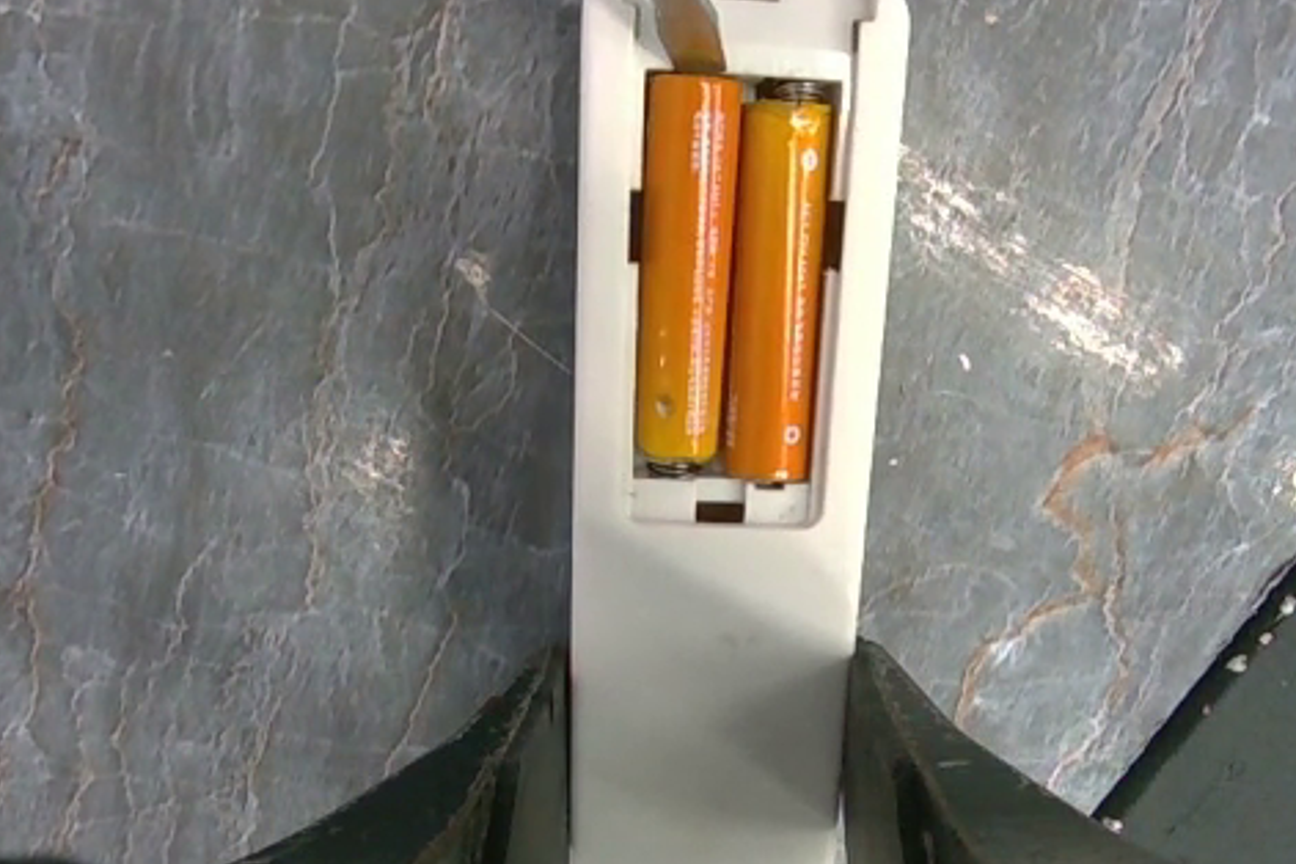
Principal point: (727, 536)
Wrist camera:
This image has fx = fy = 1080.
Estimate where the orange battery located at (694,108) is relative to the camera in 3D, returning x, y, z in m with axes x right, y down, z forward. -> -0.003, -0.045, 0.113
